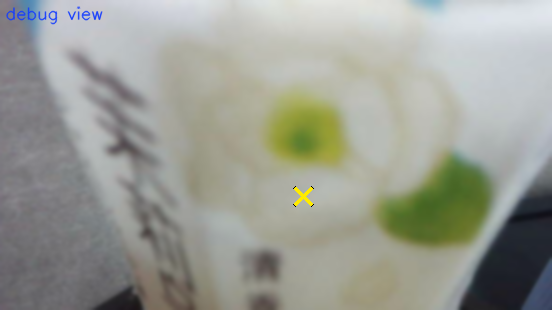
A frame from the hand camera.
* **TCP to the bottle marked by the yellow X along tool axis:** 0.063 m.
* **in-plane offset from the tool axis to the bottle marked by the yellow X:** 0.004 m right / 0.004 m up.
